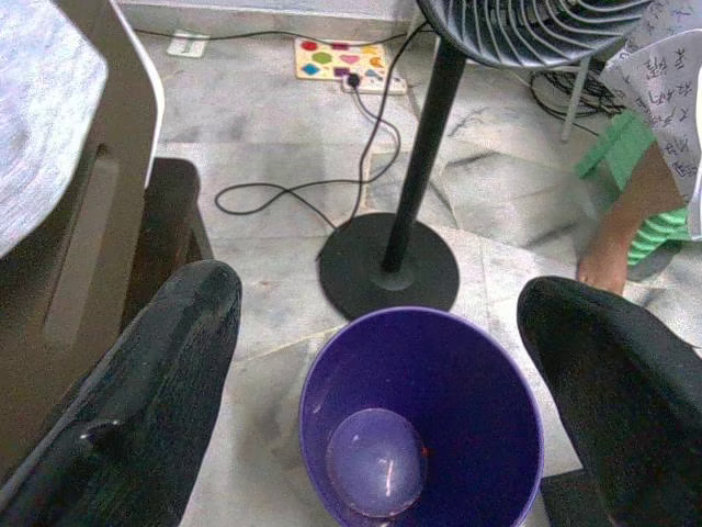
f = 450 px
Tell me if pixel <283, 52> is nearer to the camera than 3000 millimeters. Answer yes or no. -> Yes.
Out of pixel <562, 306> and pixel <470, 156>, which is closer in? Reply in plain English. -> Going with pixel <562, 306>.
the camera and pixel <204, 345> more than 200 millimeters apart? Answer yes or no. -> No.
Depth check: which is nearer the camera, pixel <599, 230> or pixel <219, 509>? Reply in plain English. -> Pixel <219, 509>, by the look of it.
What distance is there between pixel <562, 306> and pixel <524, 157>? Reply in plain English. -> They're about 1203 millimeters apart.
How far off is pixel <524, 157> from whoever took this picture? Reply in plain English. -> I'd say 1182 millimeters.
What's the distance between pixel <219, 509> and pixel <204, 345>? Reply in plain English. -> It comes to 728 millimeters.
